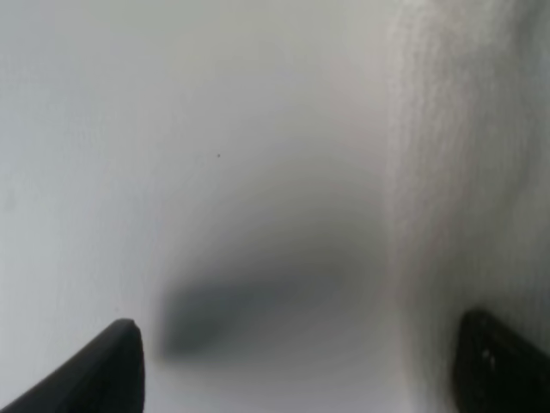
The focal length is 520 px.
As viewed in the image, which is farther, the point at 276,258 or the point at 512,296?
the point at 276,258

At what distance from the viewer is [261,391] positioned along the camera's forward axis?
0.434 ft

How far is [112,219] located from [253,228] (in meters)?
0.034

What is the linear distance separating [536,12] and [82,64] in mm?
96

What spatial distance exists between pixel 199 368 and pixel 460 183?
0.250ft

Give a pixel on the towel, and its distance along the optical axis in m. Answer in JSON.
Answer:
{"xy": [468, 171], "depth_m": 0.106}

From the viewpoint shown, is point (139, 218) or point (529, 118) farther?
point (139, 218)

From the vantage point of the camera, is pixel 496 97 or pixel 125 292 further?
pixel 125 292

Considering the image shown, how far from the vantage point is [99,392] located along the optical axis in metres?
0.085

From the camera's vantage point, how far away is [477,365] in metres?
0.098

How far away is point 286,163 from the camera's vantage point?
0.414 ft

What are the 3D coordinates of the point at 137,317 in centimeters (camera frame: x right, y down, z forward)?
(-3.4, 2.8, 13.1)

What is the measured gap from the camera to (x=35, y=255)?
13.0cm

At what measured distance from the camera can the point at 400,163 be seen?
0.370ft

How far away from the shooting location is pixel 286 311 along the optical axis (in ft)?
0.423

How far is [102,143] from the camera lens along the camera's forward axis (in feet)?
0.412

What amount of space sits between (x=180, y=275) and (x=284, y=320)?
0.028 m

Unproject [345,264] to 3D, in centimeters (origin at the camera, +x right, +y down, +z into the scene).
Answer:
(1.7, 1.5, 12.7)
